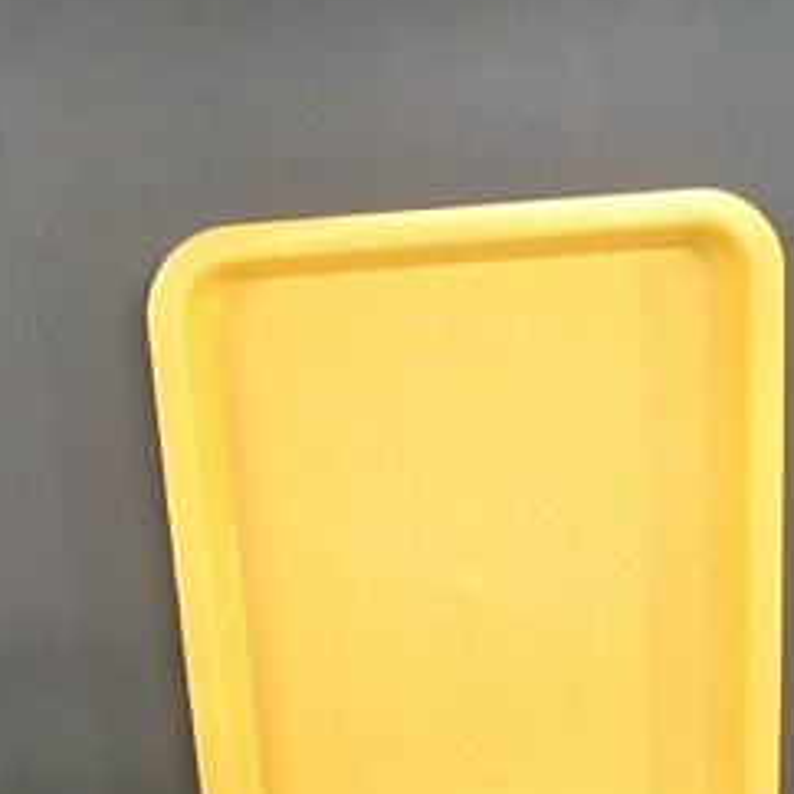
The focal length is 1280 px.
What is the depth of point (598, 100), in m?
0.53
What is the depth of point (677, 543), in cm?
57.9
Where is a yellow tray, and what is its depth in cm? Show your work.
Pixel: (480, 565)
Endpoints: (178, 595), (783, 548)
Apparent size = √((783 - 178)² + (595 - 548)²) = 607 px
Physical size ≈ 26.6 cm
Depth = focal length · physical size / apparent size = 1280 · 26.6 / 607 = 56.1 cm
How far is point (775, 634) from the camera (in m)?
0.56
